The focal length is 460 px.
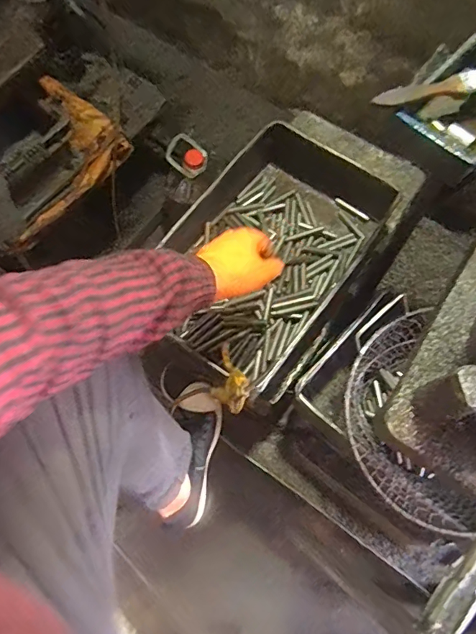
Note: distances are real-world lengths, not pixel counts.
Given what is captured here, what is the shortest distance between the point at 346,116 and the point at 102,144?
881mm

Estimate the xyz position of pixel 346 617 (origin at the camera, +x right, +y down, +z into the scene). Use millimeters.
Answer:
(279, 768, 1176)

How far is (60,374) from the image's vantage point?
0.40 m

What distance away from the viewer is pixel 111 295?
1.400 feet

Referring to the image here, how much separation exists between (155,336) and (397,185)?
67.5 centimetres

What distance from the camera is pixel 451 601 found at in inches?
12.93

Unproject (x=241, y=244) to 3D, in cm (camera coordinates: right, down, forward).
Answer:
(0.5, -9.0, 57.3)

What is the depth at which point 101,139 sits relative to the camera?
1101mm

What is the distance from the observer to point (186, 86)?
1.70m

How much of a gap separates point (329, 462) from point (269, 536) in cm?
53.4

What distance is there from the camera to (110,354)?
0.45 m

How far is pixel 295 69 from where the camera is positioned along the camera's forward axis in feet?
5.24

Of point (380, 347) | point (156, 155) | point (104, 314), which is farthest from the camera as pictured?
point (156, 155)

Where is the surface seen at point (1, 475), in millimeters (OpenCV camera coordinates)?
(-250, 167, 486)

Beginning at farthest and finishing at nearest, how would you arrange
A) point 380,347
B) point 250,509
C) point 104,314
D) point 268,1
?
point 268,1, point 250,509, point 380,347, point 104,314

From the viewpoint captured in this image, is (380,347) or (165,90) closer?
(380,347)

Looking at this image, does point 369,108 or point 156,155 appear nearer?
point 369,108

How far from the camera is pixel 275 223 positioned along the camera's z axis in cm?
88.1

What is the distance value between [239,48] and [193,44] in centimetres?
19.5

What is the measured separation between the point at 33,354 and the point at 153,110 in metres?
1.12

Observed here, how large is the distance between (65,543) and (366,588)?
99.3 cm

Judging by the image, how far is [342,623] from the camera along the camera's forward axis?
1.18 metres
